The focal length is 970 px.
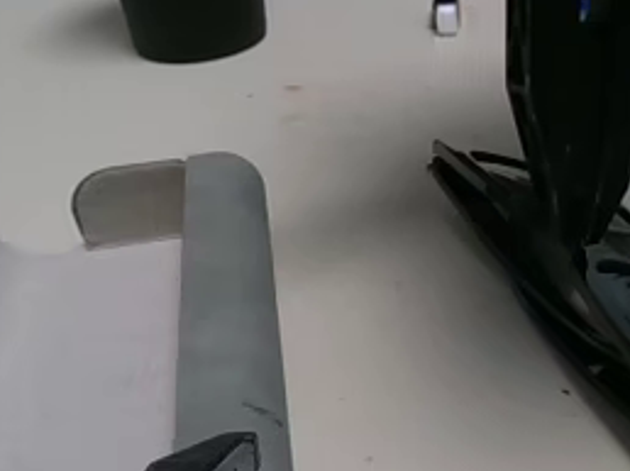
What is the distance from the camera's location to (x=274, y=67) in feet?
1.37

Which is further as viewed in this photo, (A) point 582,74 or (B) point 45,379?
(B) point 45,379

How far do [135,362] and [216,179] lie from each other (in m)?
0.06

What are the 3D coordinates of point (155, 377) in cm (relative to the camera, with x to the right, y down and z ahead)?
(-3.9, 3.6, 24.4)

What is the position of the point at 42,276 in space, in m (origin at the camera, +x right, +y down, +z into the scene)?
(-0.078, 0.013, 0.292)

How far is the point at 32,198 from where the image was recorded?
1.116 feet

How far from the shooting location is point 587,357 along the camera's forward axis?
0.725 ft

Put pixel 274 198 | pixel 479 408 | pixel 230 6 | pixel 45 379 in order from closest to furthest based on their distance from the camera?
pixel 479 408 < pixel 45 379 < pixel 274 198 < pixel 230 6

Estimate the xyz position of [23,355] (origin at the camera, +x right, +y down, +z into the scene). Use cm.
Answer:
(-7.6, 3.2, 25.9)

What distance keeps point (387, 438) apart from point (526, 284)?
2.41 inches

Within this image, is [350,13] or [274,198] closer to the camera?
[274,198]

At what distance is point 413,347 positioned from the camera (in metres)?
0.24

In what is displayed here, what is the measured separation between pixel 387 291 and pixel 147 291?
0.222 ft

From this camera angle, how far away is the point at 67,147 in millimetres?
374

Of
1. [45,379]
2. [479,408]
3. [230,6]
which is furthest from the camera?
[230,6]

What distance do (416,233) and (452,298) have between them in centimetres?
3.8

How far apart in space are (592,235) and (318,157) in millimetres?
131

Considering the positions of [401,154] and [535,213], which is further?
[401,154]

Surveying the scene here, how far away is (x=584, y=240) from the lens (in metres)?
0.23

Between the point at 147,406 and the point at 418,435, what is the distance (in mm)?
67

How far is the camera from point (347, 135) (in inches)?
13.95

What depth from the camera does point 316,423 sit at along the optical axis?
22.2 cm

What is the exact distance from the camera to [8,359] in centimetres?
25.9
